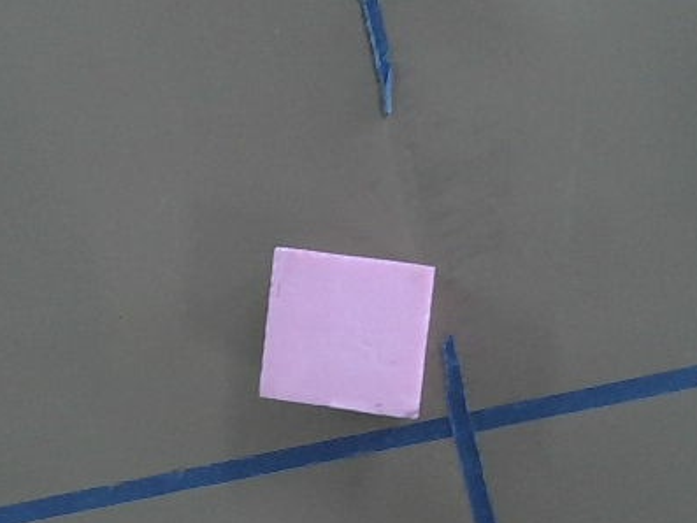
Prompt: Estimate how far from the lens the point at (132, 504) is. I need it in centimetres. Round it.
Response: roughly 38 centimetres

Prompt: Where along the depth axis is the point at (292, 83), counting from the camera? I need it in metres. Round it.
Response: roughly 0.38 metres

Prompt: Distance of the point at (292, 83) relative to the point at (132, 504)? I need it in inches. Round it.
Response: roughly 8 inches

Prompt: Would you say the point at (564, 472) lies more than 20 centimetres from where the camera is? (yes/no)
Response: yes

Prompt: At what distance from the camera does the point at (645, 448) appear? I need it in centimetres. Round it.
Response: roughly 37 centimetres

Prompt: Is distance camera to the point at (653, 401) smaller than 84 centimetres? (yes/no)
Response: yes

